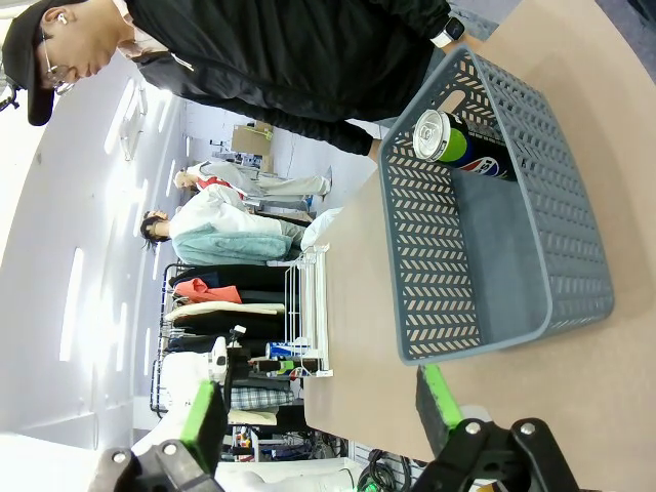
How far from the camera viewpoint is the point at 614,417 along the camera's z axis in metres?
0.275

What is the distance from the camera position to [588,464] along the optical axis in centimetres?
29.1

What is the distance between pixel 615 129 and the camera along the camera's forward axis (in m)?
0.305

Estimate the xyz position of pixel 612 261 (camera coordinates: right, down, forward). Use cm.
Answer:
(31.1, 0.5, 31.6)

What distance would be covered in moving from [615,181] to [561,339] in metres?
0.200

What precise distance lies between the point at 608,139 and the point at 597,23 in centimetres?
15.8

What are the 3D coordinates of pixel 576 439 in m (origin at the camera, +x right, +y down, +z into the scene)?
(0.293, 0.209, 0.324)

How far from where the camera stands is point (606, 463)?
0.266 metres

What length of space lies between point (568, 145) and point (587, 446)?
1.188 feet

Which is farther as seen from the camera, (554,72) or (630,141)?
(554,72)

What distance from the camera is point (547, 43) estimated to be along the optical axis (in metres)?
0.408

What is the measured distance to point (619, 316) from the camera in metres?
0.297

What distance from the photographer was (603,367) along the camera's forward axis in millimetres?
309

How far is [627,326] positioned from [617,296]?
35 millimetres

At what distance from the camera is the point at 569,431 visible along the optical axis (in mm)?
339

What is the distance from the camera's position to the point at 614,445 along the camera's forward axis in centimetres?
26.3

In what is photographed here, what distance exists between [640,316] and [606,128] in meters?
0.210

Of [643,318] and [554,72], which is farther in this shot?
[554,72]

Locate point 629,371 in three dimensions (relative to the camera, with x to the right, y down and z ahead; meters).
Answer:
(0.307, 0.114, 0.270)

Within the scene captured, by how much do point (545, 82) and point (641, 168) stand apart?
22.2cm
